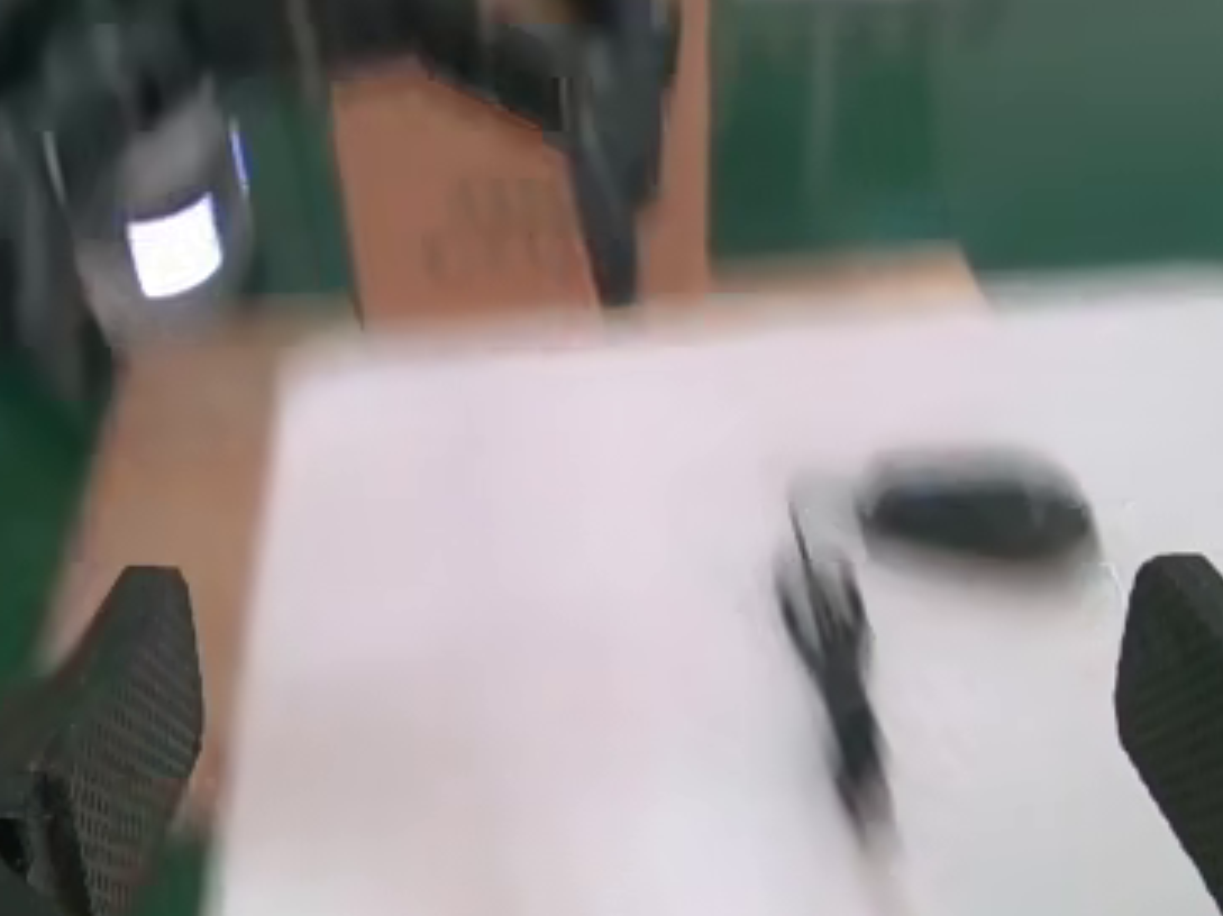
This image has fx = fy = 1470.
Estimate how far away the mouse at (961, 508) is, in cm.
63.6
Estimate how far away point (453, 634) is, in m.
0.600
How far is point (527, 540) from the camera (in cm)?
64.7
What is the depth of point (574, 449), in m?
0.695
